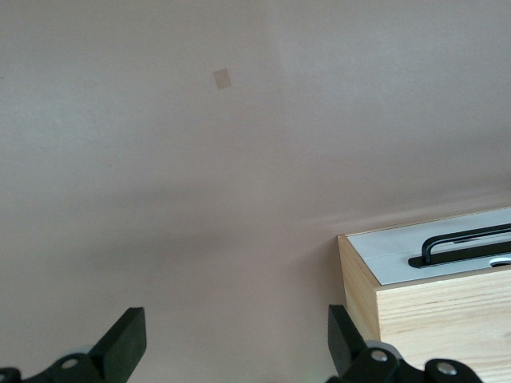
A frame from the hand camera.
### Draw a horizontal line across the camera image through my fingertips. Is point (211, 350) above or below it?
below

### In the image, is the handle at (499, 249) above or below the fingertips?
above

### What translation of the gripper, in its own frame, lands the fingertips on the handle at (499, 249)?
right 13.0 inches; down 1.2 inches; forward 9.5 inches

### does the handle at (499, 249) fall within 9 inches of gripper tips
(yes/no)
no

